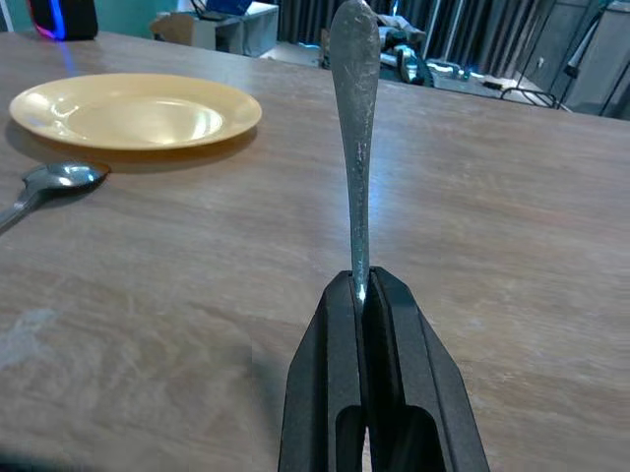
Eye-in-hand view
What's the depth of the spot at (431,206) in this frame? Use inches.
The depth is 11.7 in.
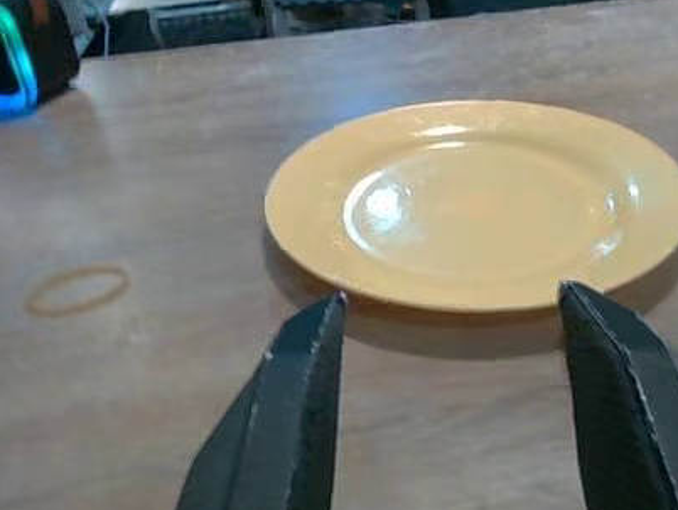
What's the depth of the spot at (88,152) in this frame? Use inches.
The depth is 18.8 in.
